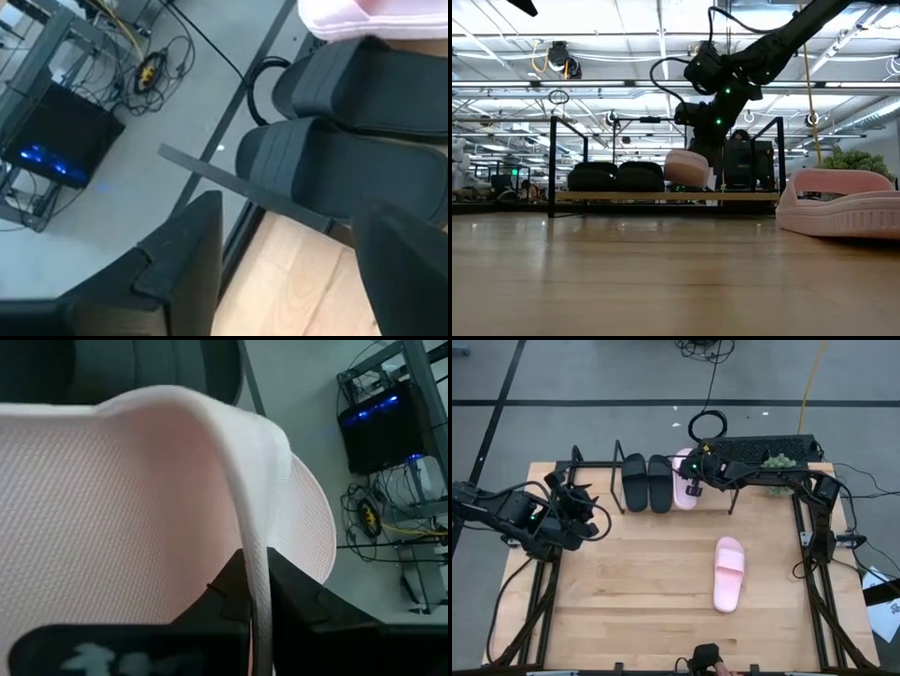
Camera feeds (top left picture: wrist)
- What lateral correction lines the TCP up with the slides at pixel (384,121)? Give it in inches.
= right 4.3
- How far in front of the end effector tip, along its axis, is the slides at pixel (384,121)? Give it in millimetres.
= 282
